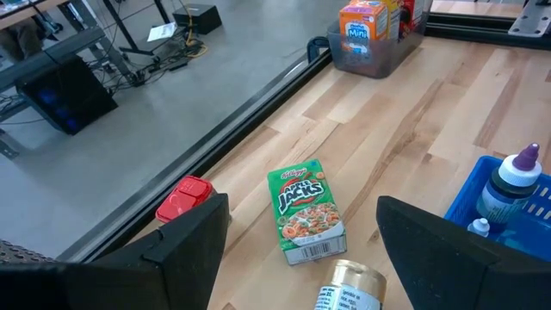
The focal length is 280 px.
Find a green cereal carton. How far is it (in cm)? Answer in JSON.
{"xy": [305, 209], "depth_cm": 33.9}
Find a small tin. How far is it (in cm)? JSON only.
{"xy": [349, 287], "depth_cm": 25.4}
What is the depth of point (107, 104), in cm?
266.5
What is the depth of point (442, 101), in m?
0.468
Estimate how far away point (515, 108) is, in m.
0.421
